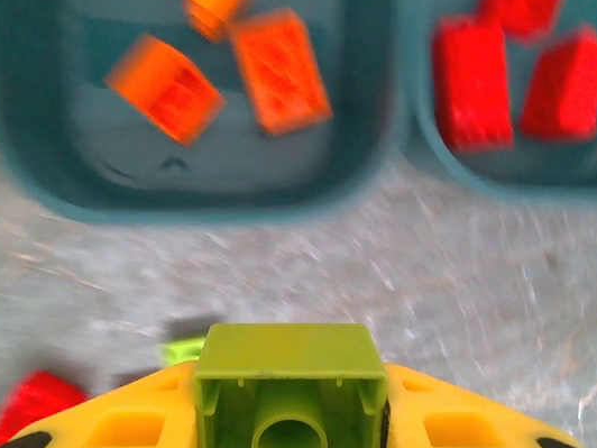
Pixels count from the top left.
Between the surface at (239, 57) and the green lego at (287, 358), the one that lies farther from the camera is the surface at (239, 57).
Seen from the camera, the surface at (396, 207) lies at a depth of 25cm.
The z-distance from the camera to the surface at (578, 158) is 26cm.
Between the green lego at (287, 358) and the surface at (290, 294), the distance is 17cm.
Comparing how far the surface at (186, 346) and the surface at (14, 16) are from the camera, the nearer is the surface at (14, 16).
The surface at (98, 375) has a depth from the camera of 23cm.
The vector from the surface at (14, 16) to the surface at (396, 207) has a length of 20cm.
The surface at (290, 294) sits 24cm from the camera.
